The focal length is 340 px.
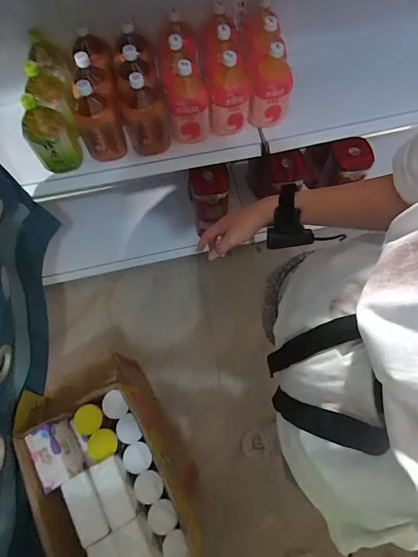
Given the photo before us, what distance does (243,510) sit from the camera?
3.518 feet

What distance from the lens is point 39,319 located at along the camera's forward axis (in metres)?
0.901

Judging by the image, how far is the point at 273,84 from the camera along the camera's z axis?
82.3 centimetres

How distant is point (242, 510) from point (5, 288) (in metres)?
0.950

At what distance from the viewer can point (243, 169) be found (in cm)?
108.2

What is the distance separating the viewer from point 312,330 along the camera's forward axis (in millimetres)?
408

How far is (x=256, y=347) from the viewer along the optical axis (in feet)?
4.838

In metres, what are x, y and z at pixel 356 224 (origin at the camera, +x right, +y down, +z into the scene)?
(0.201, -0.073, 0.468)

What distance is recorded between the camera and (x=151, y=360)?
1.376m

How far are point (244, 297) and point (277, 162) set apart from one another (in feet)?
1.852

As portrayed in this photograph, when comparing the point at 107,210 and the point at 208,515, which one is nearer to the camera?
the point at 208,515

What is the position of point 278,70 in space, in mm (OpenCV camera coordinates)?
(163, -489, 805)

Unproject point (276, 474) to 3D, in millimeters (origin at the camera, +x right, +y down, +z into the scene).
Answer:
(221, 644, 1127)

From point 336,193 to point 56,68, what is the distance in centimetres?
82.8

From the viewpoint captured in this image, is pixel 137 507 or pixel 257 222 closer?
pixel 257 222

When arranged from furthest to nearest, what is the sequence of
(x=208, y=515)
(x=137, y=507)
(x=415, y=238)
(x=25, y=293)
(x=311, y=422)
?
(x=208, y=515) → (x=25, y=293) → (x=137, y=507) → (x=311, y=422) → (x=415, y=238)

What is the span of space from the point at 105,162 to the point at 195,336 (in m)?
0.788

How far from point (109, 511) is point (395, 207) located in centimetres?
77.1

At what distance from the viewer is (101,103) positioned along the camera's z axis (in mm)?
783

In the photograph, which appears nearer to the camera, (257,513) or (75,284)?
(257,513)

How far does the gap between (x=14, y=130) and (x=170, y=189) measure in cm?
57.6

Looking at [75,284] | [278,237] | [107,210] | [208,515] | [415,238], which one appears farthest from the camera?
[107,210]

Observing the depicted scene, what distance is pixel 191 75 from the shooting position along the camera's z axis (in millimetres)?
777
